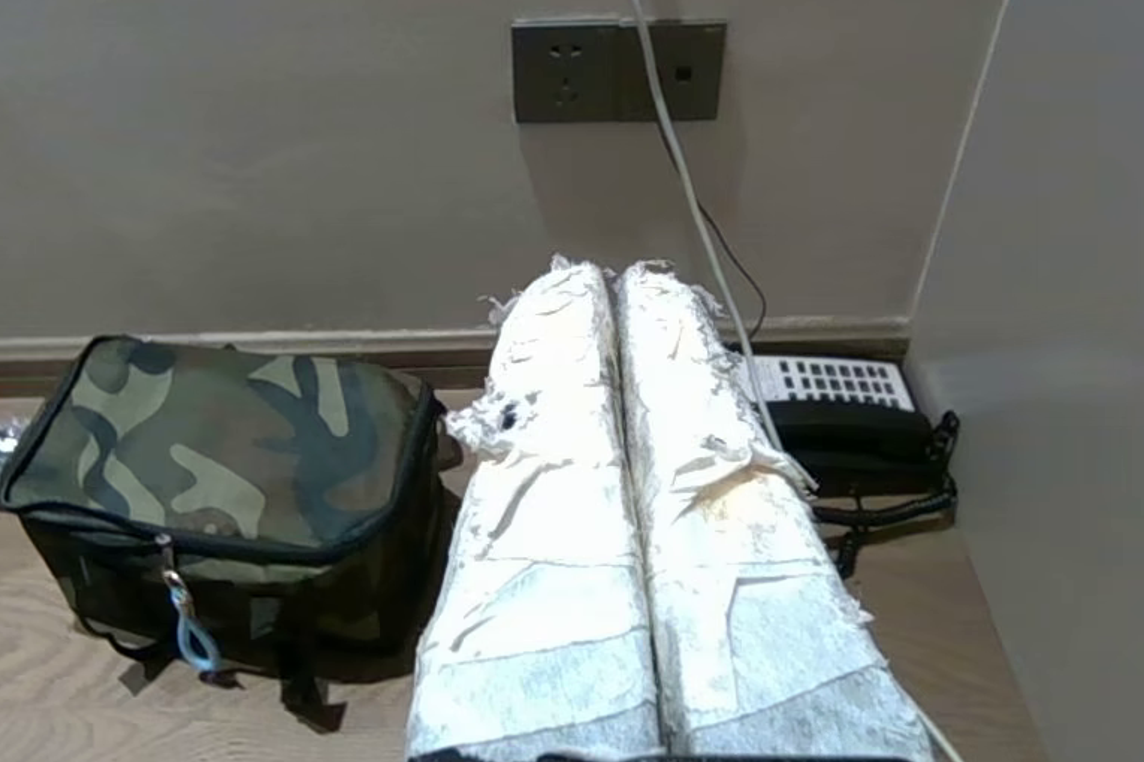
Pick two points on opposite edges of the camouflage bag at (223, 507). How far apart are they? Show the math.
Actual size ≈ 25.6 cm
Edges: (177, 652), (273, 355)
Apparent size = sqrt((273 - 177)^2 + (652 - 355)^2) = 312 px
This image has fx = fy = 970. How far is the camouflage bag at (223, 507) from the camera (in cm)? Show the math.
Depth = focal length * actual size / apparent size = 970 * 25.6 / 312 = 79.6 cm
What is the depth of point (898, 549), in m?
0.890
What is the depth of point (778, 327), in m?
1.016
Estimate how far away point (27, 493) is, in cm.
74.9
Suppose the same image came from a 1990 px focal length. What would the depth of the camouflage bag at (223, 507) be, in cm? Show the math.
Depth = focal length * actual size / apparent size = 1990 * 25.6 / 312 = 163.3 cm
